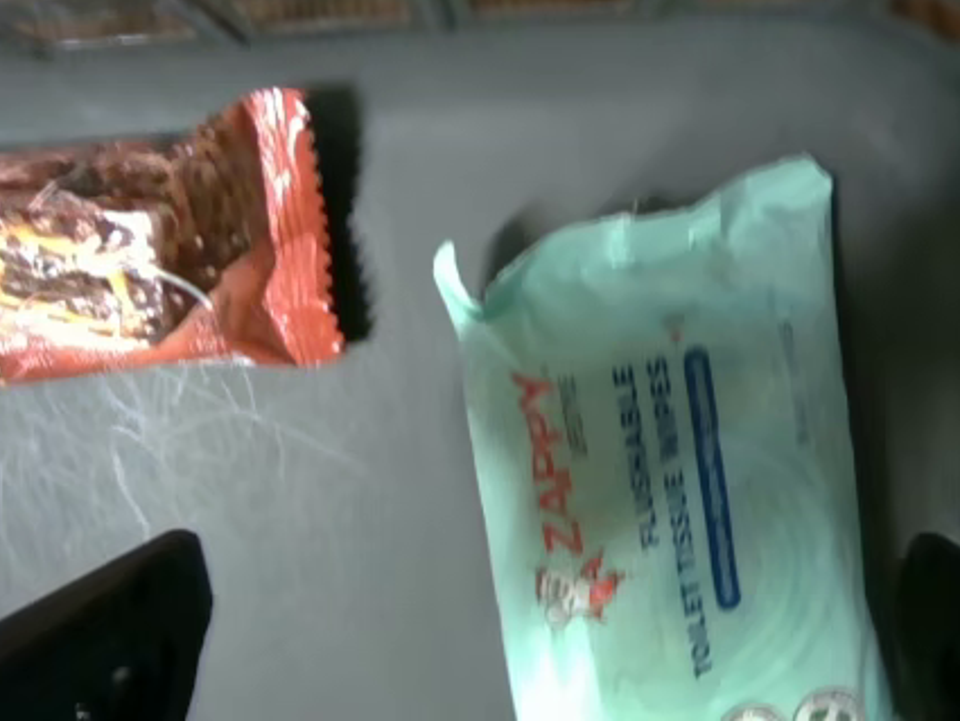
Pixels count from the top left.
Shift the hand to face the teal packet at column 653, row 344: how much over and up or down? I need it in centimetres. Digits only. Count right and up as positive.
Answer: 1.9, 1.3
Would the gripper still be short of the teal packet after advancing 9 centimetres in the direction it points? Yes or no?
Answer: No.
